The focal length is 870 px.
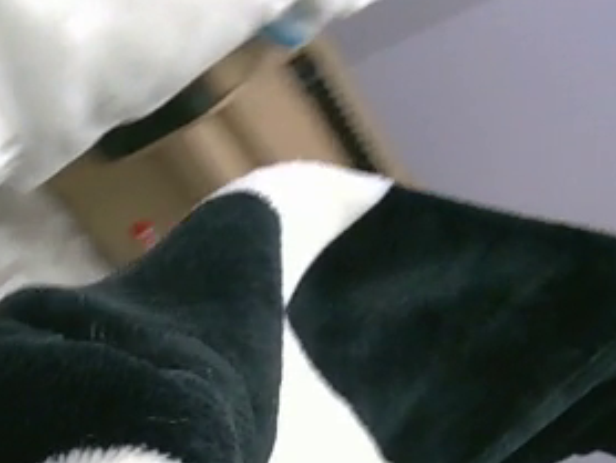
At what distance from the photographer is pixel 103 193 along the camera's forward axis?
2.394 feet

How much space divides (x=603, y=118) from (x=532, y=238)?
628mm

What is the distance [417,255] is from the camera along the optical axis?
0.32 meters

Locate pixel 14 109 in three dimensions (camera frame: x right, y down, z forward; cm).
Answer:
(-16.7, -6.9, 49.3)

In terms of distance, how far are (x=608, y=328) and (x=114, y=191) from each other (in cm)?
48.7

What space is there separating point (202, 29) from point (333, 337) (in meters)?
0.28

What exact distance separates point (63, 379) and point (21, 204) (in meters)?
0.65

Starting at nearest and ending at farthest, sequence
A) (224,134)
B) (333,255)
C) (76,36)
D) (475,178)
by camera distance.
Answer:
1. (333,255)
2. (76,36)
3. (224,134)
4. (475,178)

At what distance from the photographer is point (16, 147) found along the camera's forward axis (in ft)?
1.67

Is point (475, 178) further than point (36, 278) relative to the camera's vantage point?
Yes

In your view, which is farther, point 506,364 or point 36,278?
point 36,278

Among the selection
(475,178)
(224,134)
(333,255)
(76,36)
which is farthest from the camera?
(475,178)

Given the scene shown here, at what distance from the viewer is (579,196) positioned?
0.91 metres

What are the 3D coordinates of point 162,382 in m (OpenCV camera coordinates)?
(-0.020, 0.021, 0.118)

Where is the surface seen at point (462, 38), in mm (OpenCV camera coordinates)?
(169, -210, 1023)

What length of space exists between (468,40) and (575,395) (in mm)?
751

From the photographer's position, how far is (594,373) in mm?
322

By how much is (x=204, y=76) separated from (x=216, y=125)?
1.49 inches

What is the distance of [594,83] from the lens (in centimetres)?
93.0

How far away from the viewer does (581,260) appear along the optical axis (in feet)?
1.10

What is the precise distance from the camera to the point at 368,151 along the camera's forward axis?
0.84 metres

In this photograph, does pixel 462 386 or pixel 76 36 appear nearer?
pixel 462 386

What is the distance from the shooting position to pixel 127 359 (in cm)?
12.1
